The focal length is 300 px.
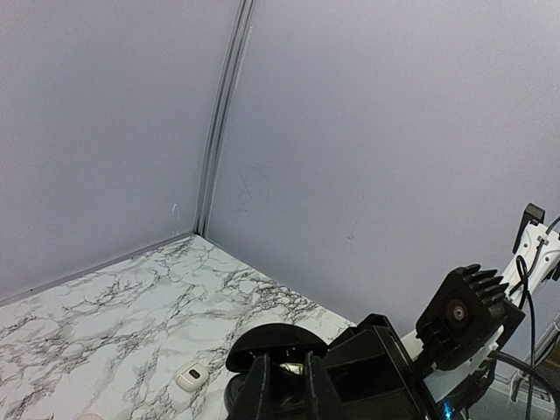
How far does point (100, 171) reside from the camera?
55.4 centimetres

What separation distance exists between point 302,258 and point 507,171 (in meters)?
0.543

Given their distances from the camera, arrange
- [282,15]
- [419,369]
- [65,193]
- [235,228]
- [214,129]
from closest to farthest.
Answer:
[419,369] < [65,193] < [282,15] < [214,129] < [235,228]

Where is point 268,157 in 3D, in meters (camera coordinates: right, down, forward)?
(-0.045, -0.155, 0.764)

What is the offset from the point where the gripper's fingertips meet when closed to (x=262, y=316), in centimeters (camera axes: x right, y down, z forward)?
(-5.0, 16.6, 53.0)

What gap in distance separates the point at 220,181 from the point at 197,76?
31.6 centimetres

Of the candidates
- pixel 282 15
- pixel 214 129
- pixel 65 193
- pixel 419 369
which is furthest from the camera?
pixel 214 129

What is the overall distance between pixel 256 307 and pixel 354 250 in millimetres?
267

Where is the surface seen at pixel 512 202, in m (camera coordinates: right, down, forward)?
(0.472, -0.029, 0.490)

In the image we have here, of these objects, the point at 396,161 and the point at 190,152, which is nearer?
the point at 396,161

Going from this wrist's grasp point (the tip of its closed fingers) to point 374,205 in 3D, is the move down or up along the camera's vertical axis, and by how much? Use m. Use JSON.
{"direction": "up", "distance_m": 0.078}

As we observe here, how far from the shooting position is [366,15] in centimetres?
55.5

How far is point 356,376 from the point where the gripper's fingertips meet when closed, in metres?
0.088

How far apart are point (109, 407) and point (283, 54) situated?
0.825 m

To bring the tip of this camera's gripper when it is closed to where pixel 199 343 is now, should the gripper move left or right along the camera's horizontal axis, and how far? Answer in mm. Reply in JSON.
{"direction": "left", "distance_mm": 162}

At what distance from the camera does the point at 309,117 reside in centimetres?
68.5

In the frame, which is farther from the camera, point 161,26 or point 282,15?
point 282,15

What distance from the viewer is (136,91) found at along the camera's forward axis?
1.817 feet

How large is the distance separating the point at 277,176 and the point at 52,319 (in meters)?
0.626

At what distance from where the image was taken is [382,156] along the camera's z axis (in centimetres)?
61.8

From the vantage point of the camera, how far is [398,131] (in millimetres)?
588

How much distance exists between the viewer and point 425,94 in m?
0.540

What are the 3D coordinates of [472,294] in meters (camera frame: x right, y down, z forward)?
(0.085, 0.036, 0.114)

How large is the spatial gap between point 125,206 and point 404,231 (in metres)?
0.662

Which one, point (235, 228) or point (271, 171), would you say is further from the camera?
point (235, 228)

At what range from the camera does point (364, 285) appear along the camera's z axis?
70.1cm

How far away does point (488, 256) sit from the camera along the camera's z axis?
536 millimetres
